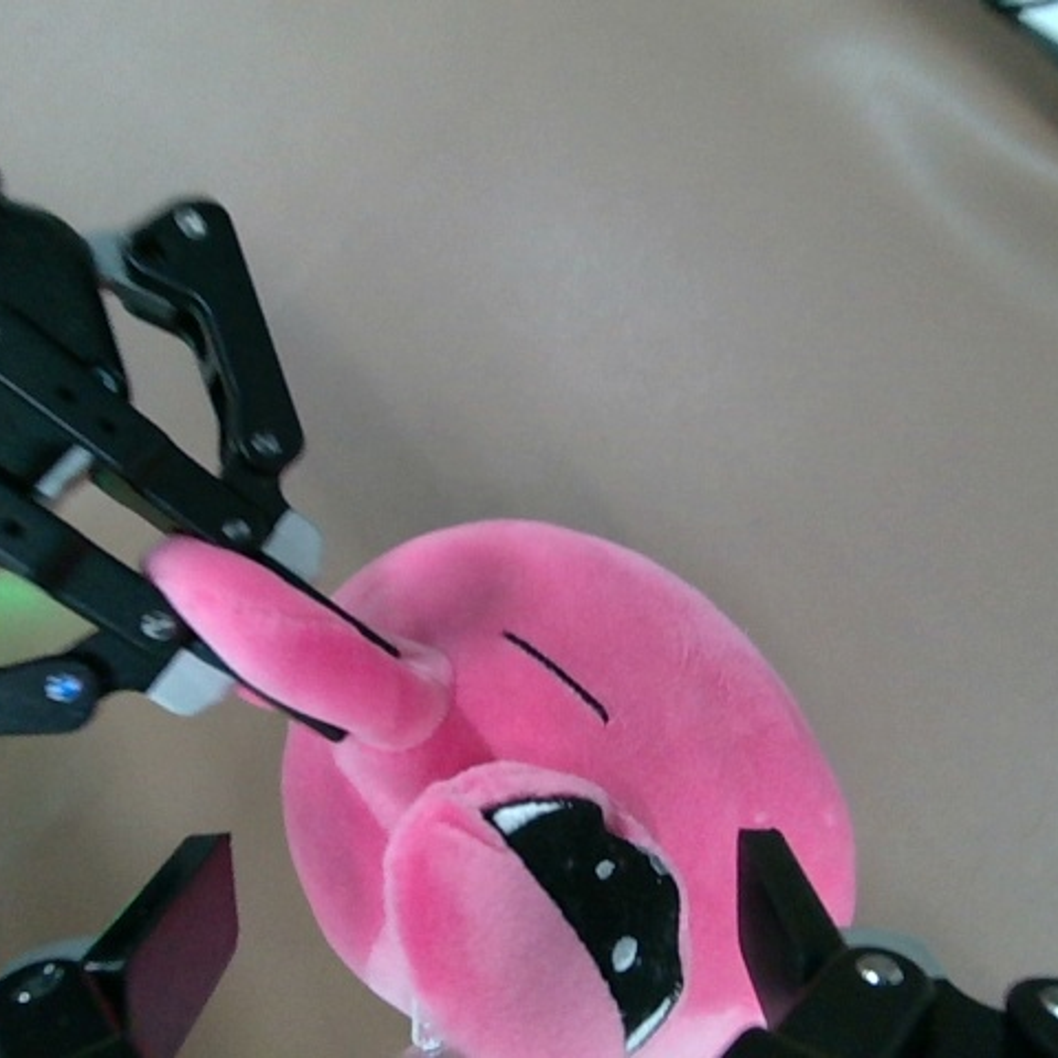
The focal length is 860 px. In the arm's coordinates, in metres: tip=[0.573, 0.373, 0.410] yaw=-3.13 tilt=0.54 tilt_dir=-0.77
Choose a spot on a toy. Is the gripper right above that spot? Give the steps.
Toy: pixel (671, 704)
Going straight down, the gripper lands at: (515, 836)
Offset right in the image ≈ 0.024 m
Offset up in the image ≈ 0.028 m
Image right, in the arm's axes = (cos(yaw), sin(yaw)) = (cos(-3.13), sin(-3.13)) = (-1.000, -0.012)
Image up, in the arm's axes = (-sin(yaw), cos(yaw)) = (0.012, -1.000)
Move = offset right · image right + offset up · image up = 0.024 · (-1.000, -0.012) + 0.028 · (0.012, -1.000) = (-0.024, -0.028) m
Target = tip + move = (0.573, 0.373) + (-0.024, -0.028) = (0.549, 0.345) m
Length of the move = √((-0.024)² + (-0.028)²) = 0.037 m
Lined up (within 0.02 m)? 0.037 ≥ 0.02, so no
